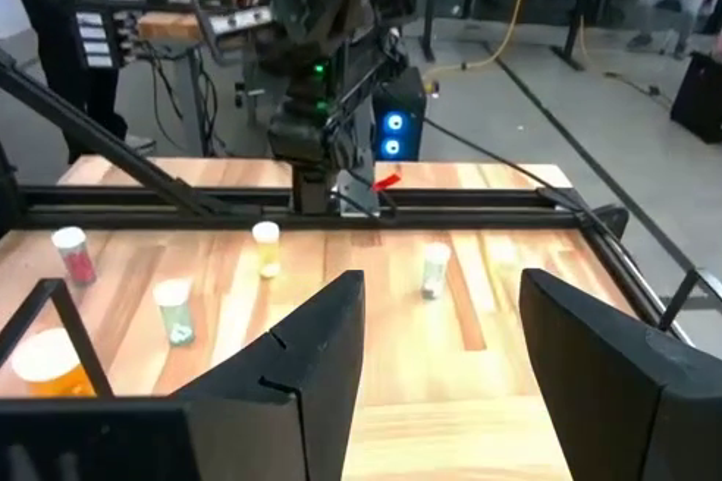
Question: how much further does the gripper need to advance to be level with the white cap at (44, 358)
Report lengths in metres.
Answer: 0.195

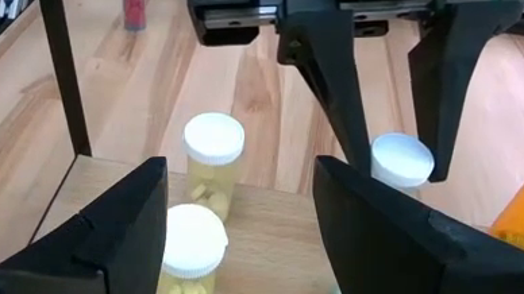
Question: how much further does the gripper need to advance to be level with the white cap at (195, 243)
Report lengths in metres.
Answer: 0.030

